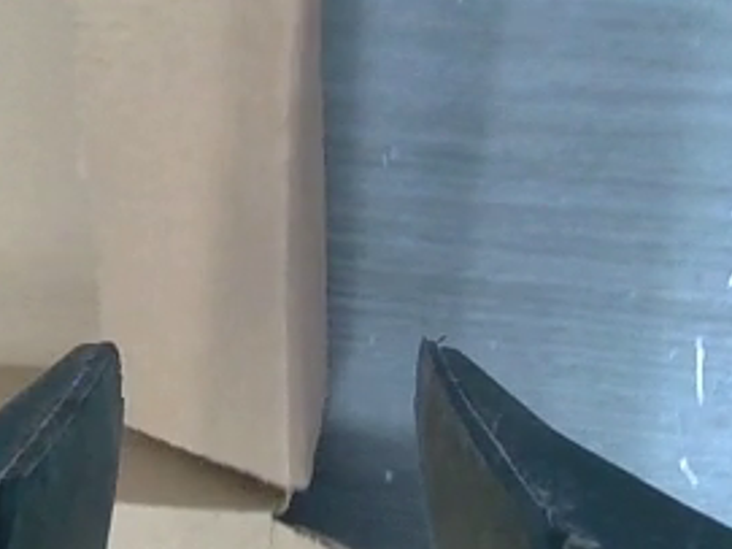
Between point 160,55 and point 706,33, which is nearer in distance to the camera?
point 160,55

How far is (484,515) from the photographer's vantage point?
0.103m

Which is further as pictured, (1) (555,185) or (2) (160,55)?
(1) (555,185)

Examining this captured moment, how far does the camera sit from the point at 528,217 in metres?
0.285

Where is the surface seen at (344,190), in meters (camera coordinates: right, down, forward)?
(-0.006, -0.023, 0.289)

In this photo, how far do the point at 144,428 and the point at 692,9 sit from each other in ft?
0.580

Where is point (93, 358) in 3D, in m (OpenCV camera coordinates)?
(-0.036, 0.011, 0.139)

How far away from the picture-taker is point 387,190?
28.8cm

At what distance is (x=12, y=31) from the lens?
0.294m

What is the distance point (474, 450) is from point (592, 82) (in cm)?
19.3

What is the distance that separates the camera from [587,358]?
286 millimetres

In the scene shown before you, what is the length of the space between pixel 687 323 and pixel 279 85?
0.130 m

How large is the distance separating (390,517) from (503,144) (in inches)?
4.13

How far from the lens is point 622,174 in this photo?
0.928ft

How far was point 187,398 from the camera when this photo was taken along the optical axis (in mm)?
255

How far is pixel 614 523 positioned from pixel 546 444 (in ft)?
0.067

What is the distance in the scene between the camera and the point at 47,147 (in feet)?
0.967

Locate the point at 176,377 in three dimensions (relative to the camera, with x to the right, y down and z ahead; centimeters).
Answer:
(-4.6, 2.5, 25.5)

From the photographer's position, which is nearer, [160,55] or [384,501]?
[160,55]

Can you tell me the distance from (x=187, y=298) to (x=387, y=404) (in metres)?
0.071

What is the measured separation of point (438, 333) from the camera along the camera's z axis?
0.289 m
